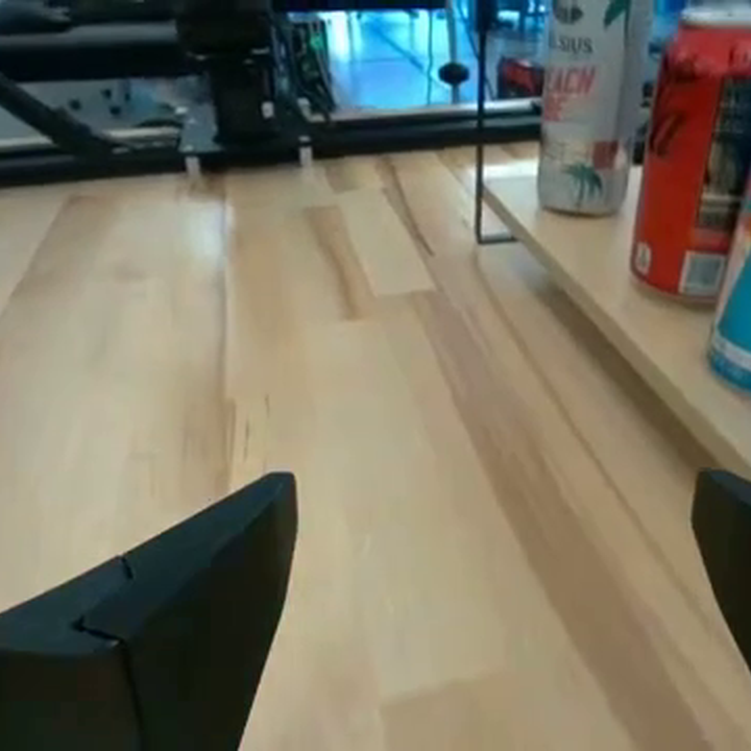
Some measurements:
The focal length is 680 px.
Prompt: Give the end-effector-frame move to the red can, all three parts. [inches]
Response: right: 4 inches; up: 3 inches; forward: 8 inches

